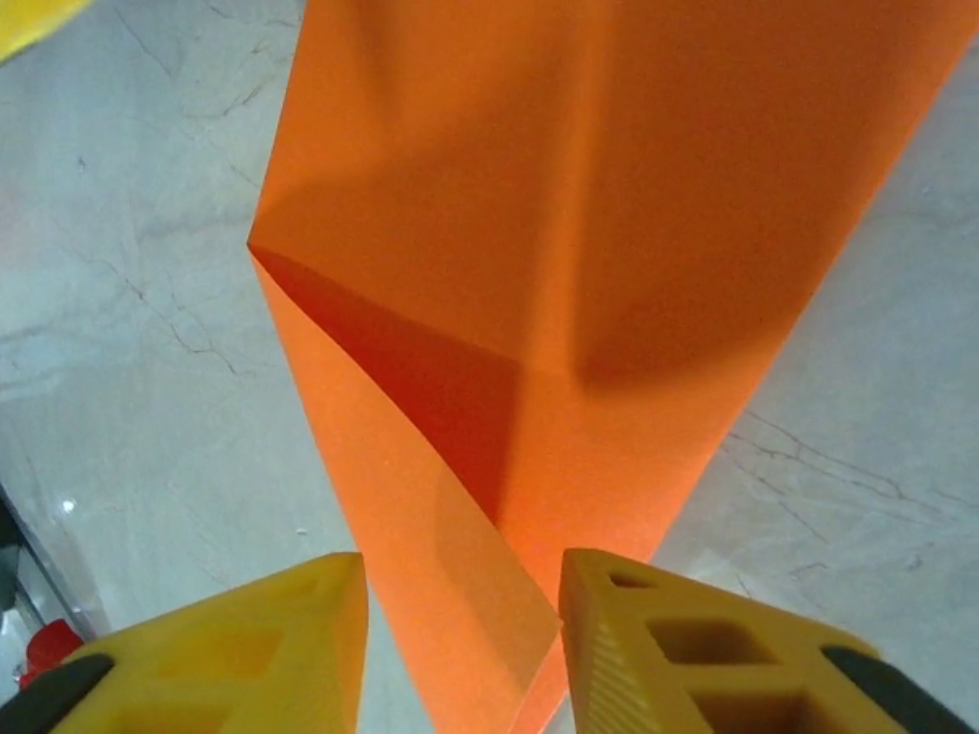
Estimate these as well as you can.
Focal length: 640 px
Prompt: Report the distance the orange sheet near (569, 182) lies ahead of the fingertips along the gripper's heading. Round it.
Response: 4 centimetres

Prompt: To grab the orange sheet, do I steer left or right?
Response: right

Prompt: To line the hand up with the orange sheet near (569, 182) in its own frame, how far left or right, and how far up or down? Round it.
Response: right: 2 centimetres, up: 5 centimetres

